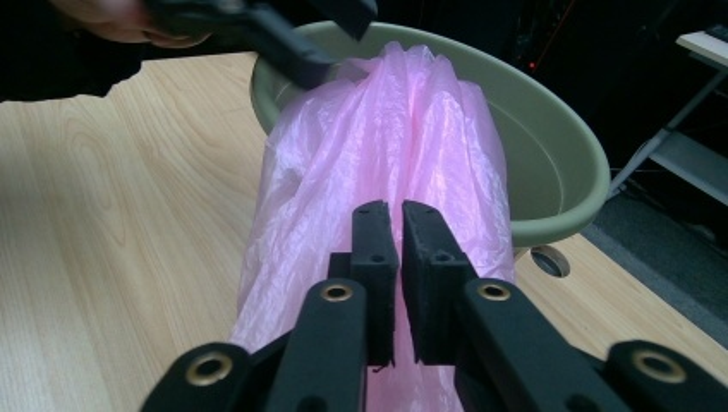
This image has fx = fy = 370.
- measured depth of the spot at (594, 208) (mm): 185
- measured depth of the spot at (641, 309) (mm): 420
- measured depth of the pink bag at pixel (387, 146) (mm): 137
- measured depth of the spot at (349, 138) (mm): 142
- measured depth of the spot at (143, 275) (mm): 312
